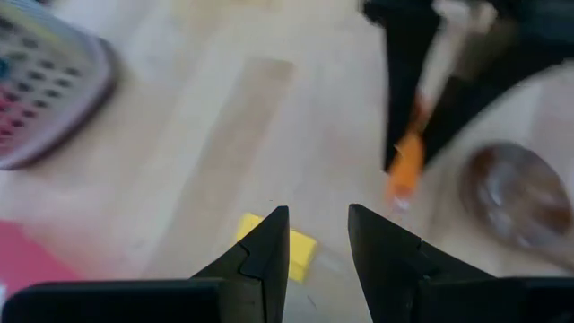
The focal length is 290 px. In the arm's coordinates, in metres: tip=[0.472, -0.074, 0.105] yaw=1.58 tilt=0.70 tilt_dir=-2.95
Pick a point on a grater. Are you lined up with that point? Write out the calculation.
Grater: pixel (45, 99)
Where the gripper would land if it went straight down: (326, 240)
Offset right in the picture ≈ -0.234 m
Offset up in the picture ≈ 0.116 m
Picture right, in the arm's axes = (cos(yaw), sin(yaw)) = (cos(1.58), sin(1.58)) = (-0.009, 1.000)
Picture up, in the arm's axes = (-sin(yaw), cos(yaw)) = (-1.000, -0.009)
Move = offset right · picture right + offset up · picture up = -0.234 · (-0.009, 1.000) + 0.116 · (-1.000, -0.009) = (-0.114, -0.235) m
Goal = tip + move = (0.472, -0.074) + (-0.114, -0.235) = (0.358, -0.309) m
Distance to move = √((-0.114)² + (-0.235)²) = 0.261 m
Lined up (within 0.02 m)? 0.261 ≥ 0.02, so no
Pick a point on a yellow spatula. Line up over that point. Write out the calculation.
Yellow spatula: pixel (298, 249)
Where the gripper would land if it went straight down: (326, 240)
Offset right in the picture ≈ -0.020 m
Offset up in the picture ≈ -0.007 m
Picture right, in the arm's axes = (cos(yaw), sin(yaw)) = (cos(1.58), sin(1.58)) = (-0.009, 1.000)
Picture up, in the arm's axes = (-sin(yaw), cos(yaw)) = (-1.000, -0.009)
Move = offset right · picture right + offset up · picture up = -0.020 · (-0.009, 1.000) + (-0.007) · (-1.000, -0.009) = (0.007, -0.020) m
Goal = tip + move = (0.472, -0.074) + (0.007, -0.020) = (0.479, -0.094) m
Distance to move = √(0.007² + (-0.020)²) = 0.021 m
Lined up already (within 0.02 m)? 0.021 ≥ 0.02, so no
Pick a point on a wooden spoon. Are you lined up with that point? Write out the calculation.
Wooden spoon: pixel (518, 199)
Where the gripper would land if it went straight down: (326, 240)
Offset right in the picture ≈ 0.120 m
Offset up in the picture ≈ 0.020 m
Picture right, in the arm's axes = (cos(yaw), sin(yaw)) = (cos(1.58), sin(1.58)) = (-0.009, 1.000)
Picture up, in the arm's axes = (-sin(yaw), cos(yaw)) = (-1.000, -0.009)
Move = offset right · picture right + offset up · picture up = 0.120 · (-0.009, 1.000) + 0.020 · (-1.000, -0.009) = (-0.021, 0.120) m
Goal = tip + move = (0.472, -0.074) + (-0.021, 0.120) = (0.451, 0.046) m
Distance to move = √((-0.021)² + 0.120²) = 0.122 m
Lined up (within 0.02 m)? 0.122 ≥ 0.02, so no
